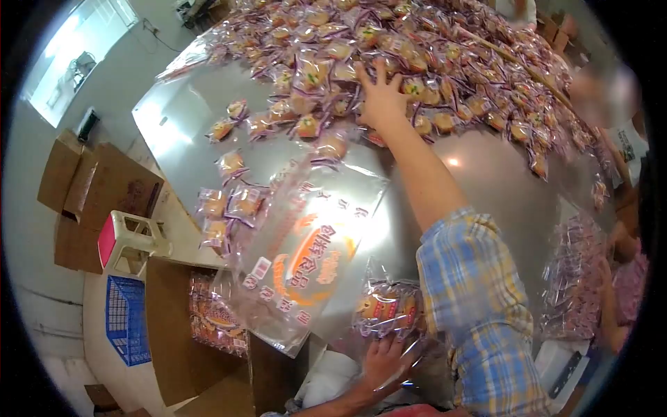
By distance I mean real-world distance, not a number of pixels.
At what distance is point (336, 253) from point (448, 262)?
224 millimetres

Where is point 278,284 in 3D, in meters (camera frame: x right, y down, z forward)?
(-0.096, 0.147, 0.377)

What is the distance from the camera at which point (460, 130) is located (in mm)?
425

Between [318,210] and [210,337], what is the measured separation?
1.848ft

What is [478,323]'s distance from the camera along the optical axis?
5.53 inches

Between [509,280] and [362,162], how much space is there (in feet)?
1.177

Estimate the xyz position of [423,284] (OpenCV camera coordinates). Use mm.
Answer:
(108, 90, 219)

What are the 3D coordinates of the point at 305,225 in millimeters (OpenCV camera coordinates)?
(-45, 37, 404)

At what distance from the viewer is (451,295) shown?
171 millimetres

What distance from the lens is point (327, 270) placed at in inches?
14.57

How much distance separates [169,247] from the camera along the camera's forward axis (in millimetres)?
1116

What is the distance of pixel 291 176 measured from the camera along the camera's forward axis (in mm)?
445

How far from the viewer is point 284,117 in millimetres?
497

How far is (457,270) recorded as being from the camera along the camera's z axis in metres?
0.174

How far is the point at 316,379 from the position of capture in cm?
40.0
